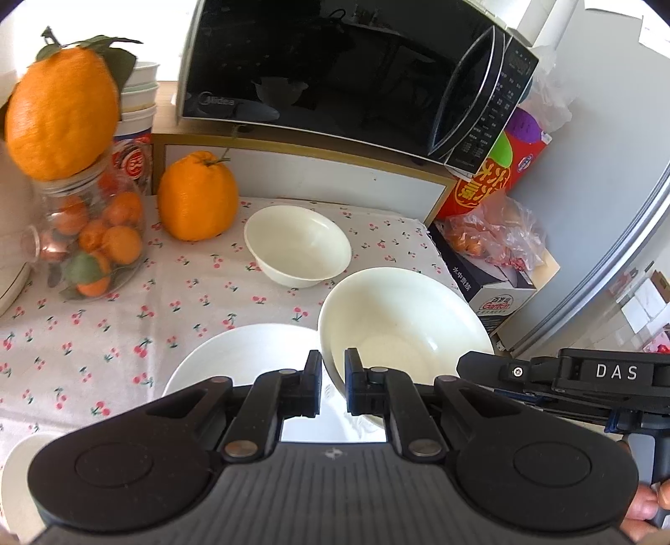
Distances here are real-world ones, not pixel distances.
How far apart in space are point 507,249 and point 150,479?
70.0 cm

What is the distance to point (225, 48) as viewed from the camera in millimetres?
233

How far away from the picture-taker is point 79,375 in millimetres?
187

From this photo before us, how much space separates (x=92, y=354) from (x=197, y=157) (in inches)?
8.43

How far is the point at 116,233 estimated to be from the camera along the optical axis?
0.771ft

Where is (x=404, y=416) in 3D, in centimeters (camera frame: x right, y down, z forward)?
(1.8, 3.3, 7.2)

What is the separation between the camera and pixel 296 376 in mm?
104

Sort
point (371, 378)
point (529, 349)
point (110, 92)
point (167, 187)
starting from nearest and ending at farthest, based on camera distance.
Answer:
point (371, 378)
point (110, 92)
point (167, 187)
point (529, 349)

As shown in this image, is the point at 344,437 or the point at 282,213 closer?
the point at 344,437

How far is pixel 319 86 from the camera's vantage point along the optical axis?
0.301m

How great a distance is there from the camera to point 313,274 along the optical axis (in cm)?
35.3

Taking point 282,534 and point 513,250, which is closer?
point 282,534

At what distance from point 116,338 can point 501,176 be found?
805 mm

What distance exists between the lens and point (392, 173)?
0.474 metres

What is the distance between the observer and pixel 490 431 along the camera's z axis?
2.43 inches

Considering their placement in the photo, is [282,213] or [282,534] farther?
[282,213]

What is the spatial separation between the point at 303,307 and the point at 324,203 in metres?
0.206

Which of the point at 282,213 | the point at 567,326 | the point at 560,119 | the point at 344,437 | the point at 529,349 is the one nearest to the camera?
the point at 344,437

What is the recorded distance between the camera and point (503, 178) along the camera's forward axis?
0.660 meters

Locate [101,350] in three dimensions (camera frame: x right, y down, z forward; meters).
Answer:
(-0.197, 0.056, 0.207)

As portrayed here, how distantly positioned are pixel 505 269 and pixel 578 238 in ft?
0.728

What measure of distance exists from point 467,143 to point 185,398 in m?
0.471

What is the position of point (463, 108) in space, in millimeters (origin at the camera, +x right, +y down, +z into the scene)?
(181, -244, 355)
